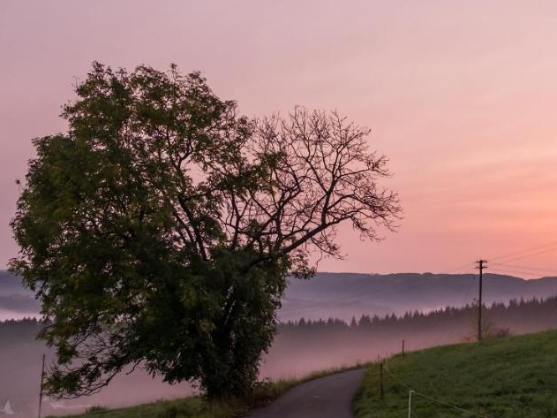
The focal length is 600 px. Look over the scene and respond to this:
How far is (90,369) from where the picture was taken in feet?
85.9

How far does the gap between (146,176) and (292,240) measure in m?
7.94

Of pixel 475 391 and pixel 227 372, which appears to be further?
pixel 227 372

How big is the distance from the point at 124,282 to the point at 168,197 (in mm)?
3723

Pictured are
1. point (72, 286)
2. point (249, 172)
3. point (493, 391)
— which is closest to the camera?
point (493, 391)

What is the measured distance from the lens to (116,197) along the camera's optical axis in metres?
25.5

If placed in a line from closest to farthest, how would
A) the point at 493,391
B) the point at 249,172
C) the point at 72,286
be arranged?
the point at 493,391, the point at 72,286, the point at 249,172

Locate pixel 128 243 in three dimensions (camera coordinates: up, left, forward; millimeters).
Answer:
(-1439, 5771, 25176)

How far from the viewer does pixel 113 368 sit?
26257 mm

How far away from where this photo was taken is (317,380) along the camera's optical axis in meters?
40.9

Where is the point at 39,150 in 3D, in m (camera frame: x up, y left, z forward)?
(2.21, 9.22, 26.08)

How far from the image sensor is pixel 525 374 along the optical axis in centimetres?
2114

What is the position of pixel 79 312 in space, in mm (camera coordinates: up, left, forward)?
(-4116, 7601, 24969)

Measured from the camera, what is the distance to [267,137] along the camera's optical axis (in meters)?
30.3

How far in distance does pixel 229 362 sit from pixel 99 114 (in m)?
12.0

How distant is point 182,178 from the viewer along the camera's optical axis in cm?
2642

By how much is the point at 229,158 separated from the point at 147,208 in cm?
487

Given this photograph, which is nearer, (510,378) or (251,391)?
(510,378)

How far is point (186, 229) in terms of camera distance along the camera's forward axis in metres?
27.6

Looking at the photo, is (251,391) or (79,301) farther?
(251,391)

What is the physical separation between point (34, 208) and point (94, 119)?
4275 mm

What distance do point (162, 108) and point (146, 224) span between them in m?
5.37

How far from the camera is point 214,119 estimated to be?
28.3 metres
